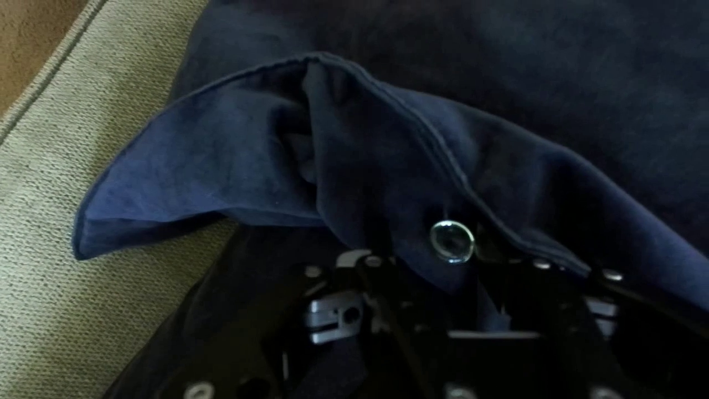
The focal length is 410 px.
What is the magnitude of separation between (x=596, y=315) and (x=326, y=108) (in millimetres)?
123

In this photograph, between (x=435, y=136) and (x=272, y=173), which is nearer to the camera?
(x=435, y=136)

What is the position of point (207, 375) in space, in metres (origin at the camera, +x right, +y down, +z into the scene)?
(-0.030, 0.035, 0.082)

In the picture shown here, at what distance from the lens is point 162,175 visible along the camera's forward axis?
7.41 inches

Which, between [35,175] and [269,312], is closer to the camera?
[269,312]

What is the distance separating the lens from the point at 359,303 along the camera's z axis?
117mm

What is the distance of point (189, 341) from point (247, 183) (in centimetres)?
8.3

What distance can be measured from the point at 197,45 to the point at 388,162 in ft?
0.486

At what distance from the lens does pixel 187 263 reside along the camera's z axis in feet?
0.889

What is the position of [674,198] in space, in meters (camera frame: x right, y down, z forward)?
(0.104, -0.001, 0.133)

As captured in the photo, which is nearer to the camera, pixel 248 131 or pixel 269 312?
pixel 269 312

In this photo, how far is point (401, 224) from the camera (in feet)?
0.536

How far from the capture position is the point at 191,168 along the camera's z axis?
18.4 centimetres

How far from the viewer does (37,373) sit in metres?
0.254

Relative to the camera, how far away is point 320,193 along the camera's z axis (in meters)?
0.176

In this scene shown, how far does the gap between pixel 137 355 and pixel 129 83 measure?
175 millimetres

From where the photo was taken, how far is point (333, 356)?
171 millimetres

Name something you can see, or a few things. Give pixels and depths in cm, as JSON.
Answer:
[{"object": "blue cloth", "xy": [354, 160], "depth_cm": 16.7}]
